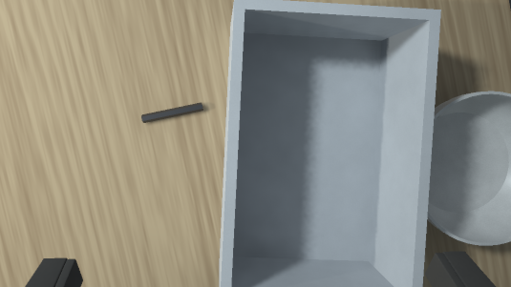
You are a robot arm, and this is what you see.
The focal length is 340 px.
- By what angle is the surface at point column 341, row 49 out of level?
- Approx. 0 deg.
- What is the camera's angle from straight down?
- Approx. 8 deg.
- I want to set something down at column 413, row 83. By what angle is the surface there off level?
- Approx. 90 deg.
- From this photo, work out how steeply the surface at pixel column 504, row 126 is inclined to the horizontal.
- Approx. 45 deg.
